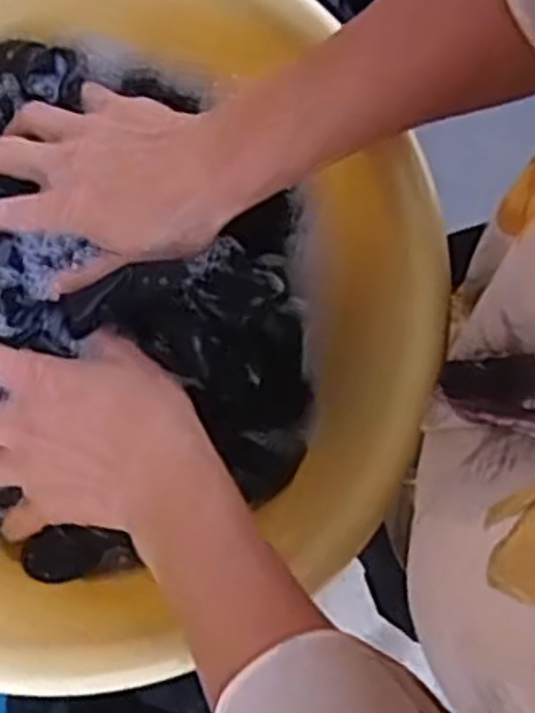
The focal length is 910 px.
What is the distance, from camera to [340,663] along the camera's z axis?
365mm

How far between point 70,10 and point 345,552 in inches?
12.91

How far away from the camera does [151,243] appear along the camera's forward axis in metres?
0.444

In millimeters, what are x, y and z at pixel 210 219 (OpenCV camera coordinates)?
(-29, -68, 440)

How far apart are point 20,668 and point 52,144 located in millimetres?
258

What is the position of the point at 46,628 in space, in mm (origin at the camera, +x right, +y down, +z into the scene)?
(-105, 127, 427)

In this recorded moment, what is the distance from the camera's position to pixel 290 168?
431 mm

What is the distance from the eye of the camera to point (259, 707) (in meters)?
0.357

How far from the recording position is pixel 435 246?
45.9 cm

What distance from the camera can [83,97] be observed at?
1.618 ft

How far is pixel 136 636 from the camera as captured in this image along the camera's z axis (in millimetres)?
430

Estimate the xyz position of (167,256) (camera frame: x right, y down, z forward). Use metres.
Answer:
(-0.051, -0.051, 0.448)

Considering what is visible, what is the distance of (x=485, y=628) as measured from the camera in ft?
0.904

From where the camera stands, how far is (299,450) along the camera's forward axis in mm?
507
